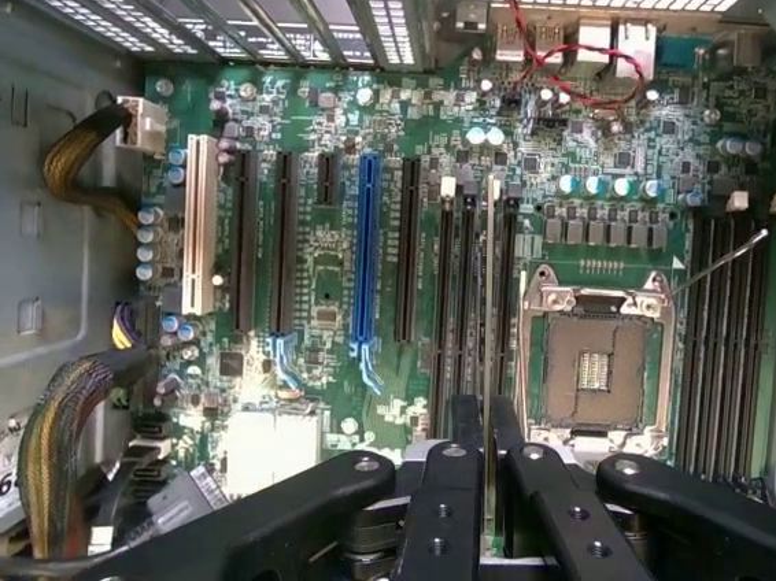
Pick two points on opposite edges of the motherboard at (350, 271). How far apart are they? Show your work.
Physical size ~ 28.8 cm
Opposite edges: (141, 283), (728, 252)
Size in the image = sqrt((728 - 141)**2 + (283 - 252)**2) = 588 px
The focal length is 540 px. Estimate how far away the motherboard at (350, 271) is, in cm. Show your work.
Distance from the camera = focal length * physical size / size in the image = 540 * 28.8 / 588 = 26.4 cm
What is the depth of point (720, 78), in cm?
25.7
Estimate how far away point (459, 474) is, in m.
0.101
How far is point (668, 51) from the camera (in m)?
0.251
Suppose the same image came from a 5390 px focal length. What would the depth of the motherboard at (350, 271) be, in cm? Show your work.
Distance from the camera = focal length * physical size / size in the image = 5390 * 28.8 / 588 = 264.0 cm
